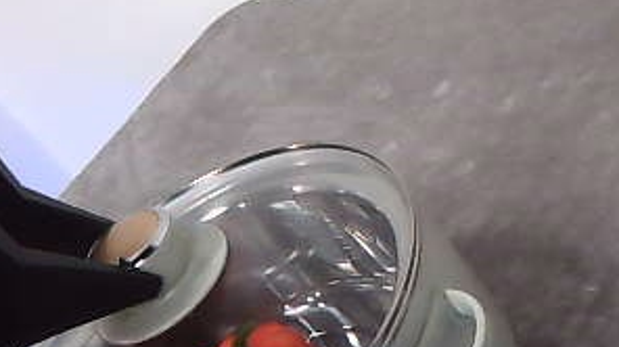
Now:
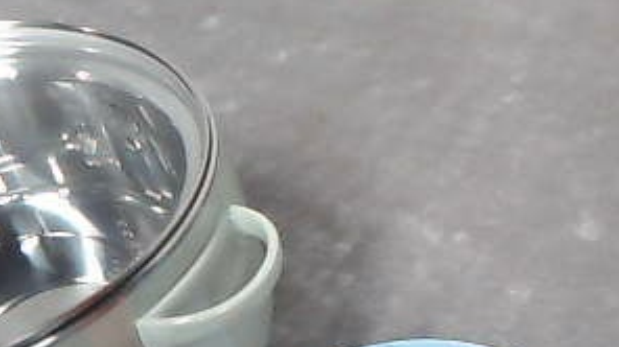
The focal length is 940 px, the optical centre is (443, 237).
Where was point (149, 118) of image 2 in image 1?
[363, 211]
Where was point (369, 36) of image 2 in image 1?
[590, 59]
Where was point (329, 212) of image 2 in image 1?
[572, 254]
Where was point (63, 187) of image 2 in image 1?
[314, 288]
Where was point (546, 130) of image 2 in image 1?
out of view
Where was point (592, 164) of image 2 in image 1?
out of view
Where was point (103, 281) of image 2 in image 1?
out of view
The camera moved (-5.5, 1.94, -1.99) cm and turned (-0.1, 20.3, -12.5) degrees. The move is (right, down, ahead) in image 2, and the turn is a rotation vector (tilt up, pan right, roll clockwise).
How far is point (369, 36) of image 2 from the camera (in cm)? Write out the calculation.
Same point in image 1: (590, 59)
Lens distortion: small
Corrected for the turn = (590, 59) rotated by (0.1, -20.3, 12.5) degrees = (292, 57)
Disparity in x = 292 - 369 = -77 px
Pixels from centre = 292 - 443 = -151 px
Depth = (focal length * move right - pixels from centre * move ahead) / disparity = (940 * (-5.5) - (-151) * (-1.99)) / (-77) = (-5170 - 300.49) / (-77) = -5470.49 / (-77) = 71.0 cm
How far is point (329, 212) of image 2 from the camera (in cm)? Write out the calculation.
Same point in image 1: (572, 254)
Lens distortion: small
Corrected for the turn = (572, 254) rotated by (0.1, -20.3, 12.5) degrees = (231, 244)
Disparity in x = 231 - 329 = -98 px
Pixels from centre = 231 - 443 = -212 px
Depth = (focal length * move right - pixels from centre * move ahead) / disparity = (940 * (-5.5) - (-212) * (-1.99)) / (-98) = (-5170 - 421.88) / (-98) = -5591.88 / (-98) = 57.1 cm
